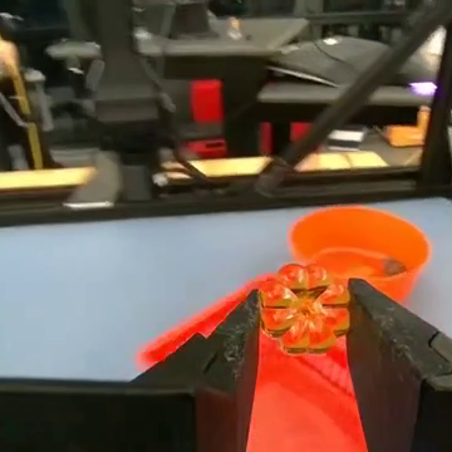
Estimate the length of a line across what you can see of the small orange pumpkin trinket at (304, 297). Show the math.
Physical span ~ 2.4 cm
Endpoints: (304, 264), (304, 353)
Span in the image = 353 - 264 = 89 px
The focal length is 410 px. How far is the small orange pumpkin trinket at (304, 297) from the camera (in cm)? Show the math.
Depth = focal length * physical span / span in the image = 410 * 2.4 / 89 = 11.1 cm
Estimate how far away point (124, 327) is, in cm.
32.8
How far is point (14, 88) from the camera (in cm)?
194.3
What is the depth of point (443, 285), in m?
0.363
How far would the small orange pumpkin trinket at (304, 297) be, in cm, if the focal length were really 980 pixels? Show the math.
Depth = focal length * physical span / span in the image = 980 * 2.4 / 89 = 26.4 cm
